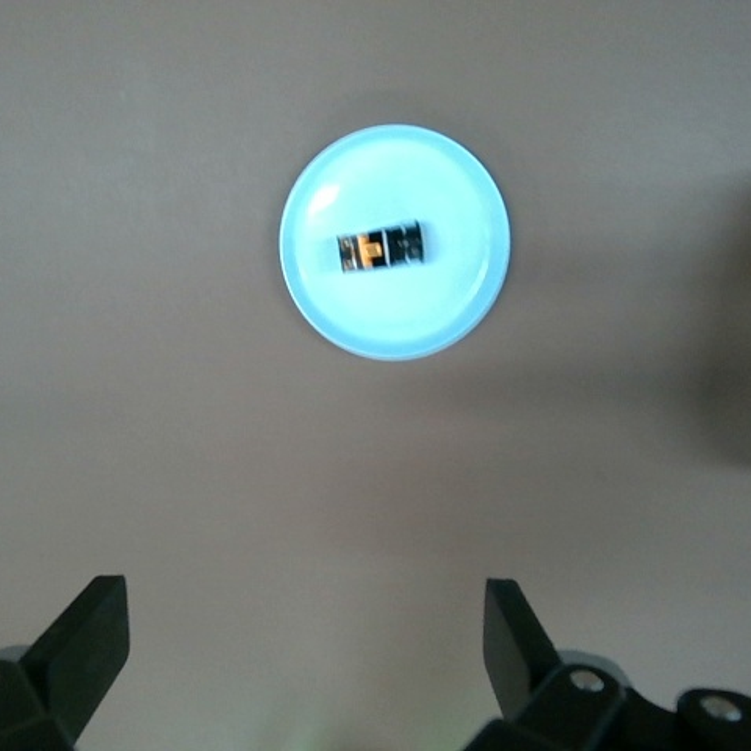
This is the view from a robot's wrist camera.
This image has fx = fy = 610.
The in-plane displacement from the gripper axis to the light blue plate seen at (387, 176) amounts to 1.7 inches right and 7.8 inches up.
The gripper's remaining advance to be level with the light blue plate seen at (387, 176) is 13.5 inches.
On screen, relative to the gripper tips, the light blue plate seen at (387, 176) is higher.
